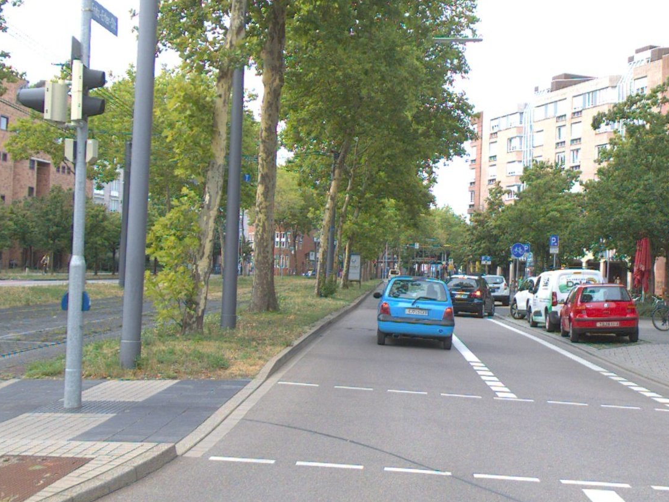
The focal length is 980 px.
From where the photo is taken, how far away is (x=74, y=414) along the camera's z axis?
10.1m

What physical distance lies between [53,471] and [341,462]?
7.54 ft

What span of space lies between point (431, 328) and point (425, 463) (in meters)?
11.2

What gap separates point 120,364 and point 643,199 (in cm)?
3004

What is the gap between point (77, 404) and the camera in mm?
10225

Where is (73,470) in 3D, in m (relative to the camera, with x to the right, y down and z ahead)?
(-1.80, 1.45, 6.93)

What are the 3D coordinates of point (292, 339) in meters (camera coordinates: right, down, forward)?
(-0.77, 1.58, 18.36)

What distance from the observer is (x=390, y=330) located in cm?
1926

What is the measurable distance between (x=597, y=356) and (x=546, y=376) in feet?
16.0

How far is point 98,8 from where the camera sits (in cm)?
1061

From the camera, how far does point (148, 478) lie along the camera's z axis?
7.02 m

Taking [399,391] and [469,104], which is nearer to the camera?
[399,391]

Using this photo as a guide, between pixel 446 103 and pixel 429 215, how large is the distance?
1184 inches

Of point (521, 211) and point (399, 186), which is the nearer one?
point (521, 211)

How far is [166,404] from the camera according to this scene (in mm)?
10877

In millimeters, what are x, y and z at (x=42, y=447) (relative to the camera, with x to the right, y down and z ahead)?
(-2298, 1483, 7964)

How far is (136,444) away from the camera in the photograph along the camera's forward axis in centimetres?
836

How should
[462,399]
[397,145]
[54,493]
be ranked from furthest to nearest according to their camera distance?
[397,145], [462,399], [54,493]

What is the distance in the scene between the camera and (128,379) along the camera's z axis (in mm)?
13060

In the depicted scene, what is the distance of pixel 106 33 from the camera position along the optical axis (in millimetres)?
10858

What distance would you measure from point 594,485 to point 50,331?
17469 millimetres

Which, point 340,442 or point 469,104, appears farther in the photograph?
point 469,104

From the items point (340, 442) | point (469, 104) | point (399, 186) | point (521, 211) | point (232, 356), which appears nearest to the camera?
point (340, 442)
